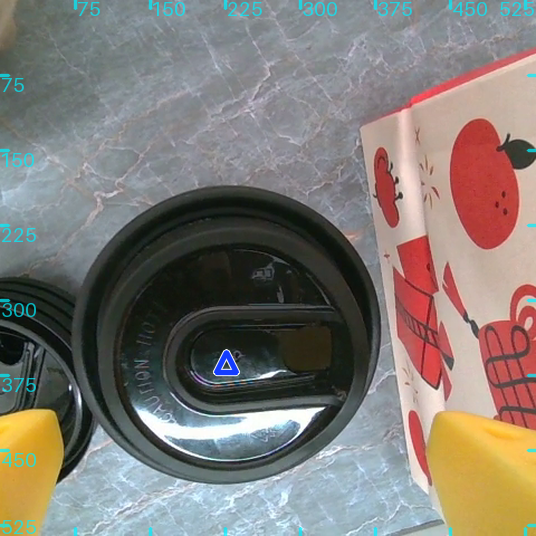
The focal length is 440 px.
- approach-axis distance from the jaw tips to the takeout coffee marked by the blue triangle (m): 0.027
